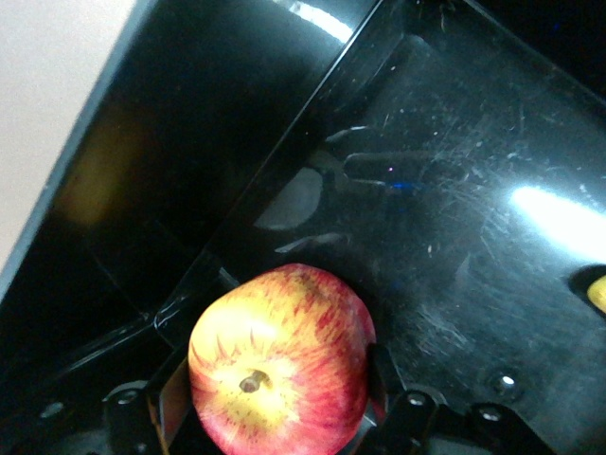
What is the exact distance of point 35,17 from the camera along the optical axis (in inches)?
7.81

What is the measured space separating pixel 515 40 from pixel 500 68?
0.43 inches

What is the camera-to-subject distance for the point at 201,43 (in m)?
0.09

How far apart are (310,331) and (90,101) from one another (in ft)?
0.29

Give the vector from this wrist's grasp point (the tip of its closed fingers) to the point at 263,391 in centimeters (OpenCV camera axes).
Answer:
(-0.4, -0.7, -3.9)

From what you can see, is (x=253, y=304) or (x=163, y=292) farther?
(x=163, y=292)

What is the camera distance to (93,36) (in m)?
0.19

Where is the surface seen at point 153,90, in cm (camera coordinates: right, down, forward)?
(-3.7, -3.4, 8.8)

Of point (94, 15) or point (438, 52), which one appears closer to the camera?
point (438, 52)

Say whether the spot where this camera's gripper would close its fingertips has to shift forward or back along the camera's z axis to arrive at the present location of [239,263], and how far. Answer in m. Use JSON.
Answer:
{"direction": "forward", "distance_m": 0.023}

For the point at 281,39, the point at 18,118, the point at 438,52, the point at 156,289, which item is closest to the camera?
the point at 281,39

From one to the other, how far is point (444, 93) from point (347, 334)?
0.10m

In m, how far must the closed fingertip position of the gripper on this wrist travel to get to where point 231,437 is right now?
0.04

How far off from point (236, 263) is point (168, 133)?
0.10 m

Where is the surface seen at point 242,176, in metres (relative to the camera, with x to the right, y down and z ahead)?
(-0.029, -0.025, 0.169)

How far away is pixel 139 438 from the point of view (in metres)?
0.09

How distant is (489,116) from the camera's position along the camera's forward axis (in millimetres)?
148

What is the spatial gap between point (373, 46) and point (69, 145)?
4.91 inches

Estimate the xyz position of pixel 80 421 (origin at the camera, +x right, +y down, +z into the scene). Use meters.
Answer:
(-0.065, 0.055, 0.105)

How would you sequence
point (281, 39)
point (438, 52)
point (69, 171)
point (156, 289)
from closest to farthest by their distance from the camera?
point (69, 171), point (281, 39), point (438, 52), point (156, 289)

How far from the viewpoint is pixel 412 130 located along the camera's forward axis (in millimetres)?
156

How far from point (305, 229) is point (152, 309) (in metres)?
0.10

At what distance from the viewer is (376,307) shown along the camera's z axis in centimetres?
17.3

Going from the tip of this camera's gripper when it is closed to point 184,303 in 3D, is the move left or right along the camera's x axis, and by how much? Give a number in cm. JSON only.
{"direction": "left", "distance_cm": 5.7}

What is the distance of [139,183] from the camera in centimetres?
11.0

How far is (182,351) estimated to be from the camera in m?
0.14

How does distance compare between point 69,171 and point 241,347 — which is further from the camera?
point 241,347
